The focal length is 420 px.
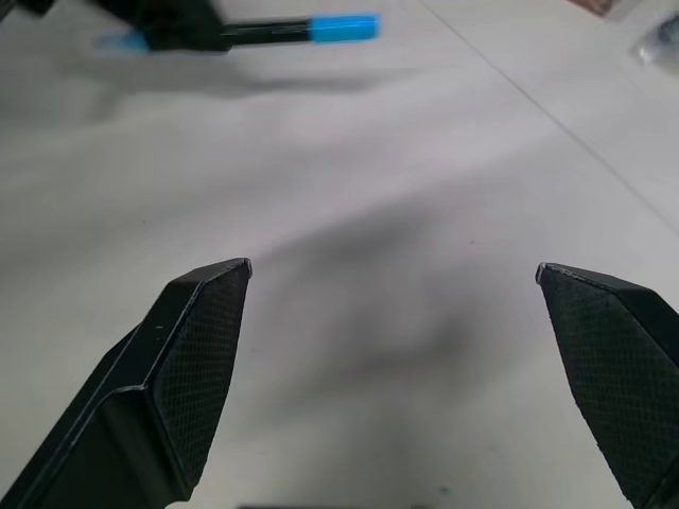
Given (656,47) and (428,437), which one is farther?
(656,47)

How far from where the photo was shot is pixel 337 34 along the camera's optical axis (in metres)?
0.225

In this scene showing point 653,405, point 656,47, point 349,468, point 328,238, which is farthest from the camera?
point 656,47

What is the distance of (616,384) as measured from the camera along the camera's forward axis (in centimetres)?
7.3

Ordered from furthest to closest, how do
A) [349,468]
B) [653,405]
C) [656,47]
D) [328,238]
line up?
[656,47]
[328,238]
[349,468]
[653,405]

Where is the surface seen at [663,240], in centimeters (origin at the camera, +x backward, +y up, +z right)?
(-23.9, 0.8, 19.0)

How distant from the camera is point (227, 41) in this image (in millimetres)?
224

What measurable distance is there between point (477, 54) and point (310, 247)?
0.755ft

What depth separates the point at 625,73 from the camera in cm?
33.7

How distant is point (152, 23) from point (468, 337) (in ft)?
0.719

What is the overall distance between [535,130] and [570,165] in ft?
0.112

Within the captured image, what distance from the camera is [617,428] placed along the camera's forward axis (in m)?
0.072

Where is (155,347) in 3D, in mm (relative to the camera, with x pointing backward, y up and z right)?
(-63, -14, -27)

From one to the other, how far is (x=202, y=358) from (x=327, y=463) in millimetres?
92

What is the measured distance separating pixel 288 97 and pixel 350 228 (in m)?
0.105

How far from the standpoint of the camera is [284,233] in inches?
8.16

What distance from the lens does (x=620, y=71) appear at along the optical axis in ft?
1.105

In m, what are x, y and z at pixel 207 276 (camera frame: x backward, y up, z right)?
(-0.081, -0.004, -0.025)

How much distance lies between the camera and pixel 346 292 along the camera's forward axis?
0.630 ft

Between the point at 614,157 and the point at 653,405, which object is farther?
the point at 614,157

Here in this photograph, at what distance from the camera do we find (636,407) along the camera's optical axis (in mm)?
68

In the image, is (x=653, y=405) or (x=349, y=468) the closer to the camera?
(x=653, y=405)
